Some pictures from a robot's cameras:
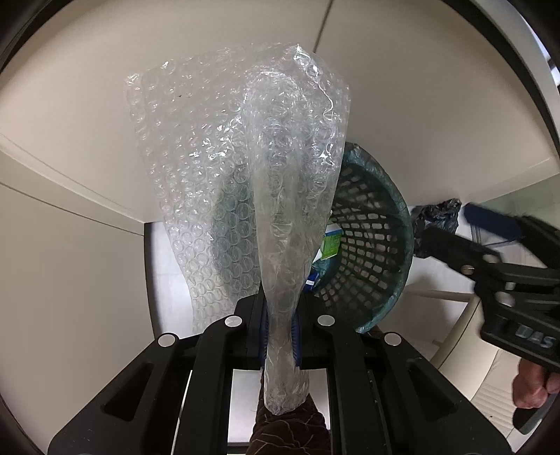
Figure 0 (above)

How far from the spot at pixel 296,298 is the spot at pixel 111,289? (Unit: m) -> Approximately 0.502 m
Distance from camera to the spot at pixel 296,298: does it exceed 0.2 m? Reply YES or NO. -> NO
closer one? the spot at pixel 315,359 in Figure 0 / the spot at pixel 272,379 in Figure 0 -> The spot at pixel 315,359 in Figure 0
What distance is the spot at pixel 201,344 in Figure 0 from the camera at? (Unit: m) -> Approximately 0.063 m
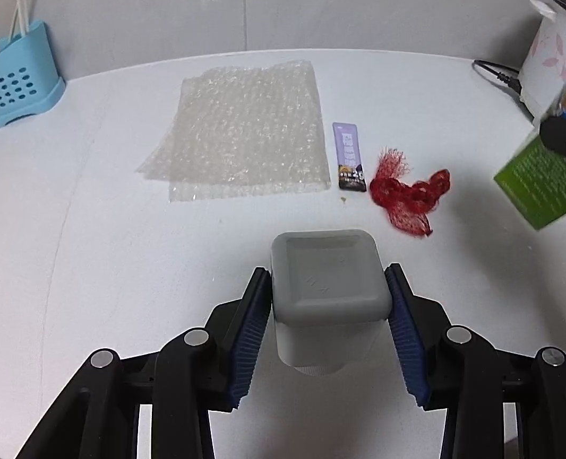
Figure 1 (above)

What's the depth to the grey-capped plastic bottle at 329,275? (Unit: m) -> Approximately 0.104 m
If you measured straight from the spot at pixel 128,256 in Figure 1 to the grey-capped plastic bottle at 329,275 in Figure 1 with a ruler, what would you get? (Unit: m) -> Approximately 0.226 m
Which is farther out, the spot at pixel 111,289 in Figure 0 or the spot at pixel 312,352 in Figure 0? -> The spot at pixel 111,289 in Figure 0
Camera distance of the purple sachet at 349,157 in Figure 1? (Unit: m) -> Approximately 0.328 m
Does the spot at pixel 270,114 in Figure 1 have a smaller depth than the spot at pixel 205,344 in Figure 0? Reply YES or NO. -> NO
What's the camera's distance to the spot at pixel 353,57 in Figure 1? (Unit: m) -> Approximately 0.448 m
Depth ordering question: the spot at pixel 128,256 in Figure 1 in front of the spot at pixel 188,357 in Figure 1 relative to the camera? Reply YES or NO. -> NO
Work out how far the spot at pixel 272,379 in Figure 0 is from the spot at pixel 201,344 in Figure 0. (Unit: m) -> Approximately 0.073 m
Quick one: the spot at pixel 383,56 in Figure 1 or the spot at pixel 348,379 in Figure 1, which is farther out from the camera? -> The spot at pixel 383,56 in Figure 1
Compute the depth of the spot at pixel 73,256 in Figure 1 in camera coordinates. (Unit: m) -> Approximately 0.268 m
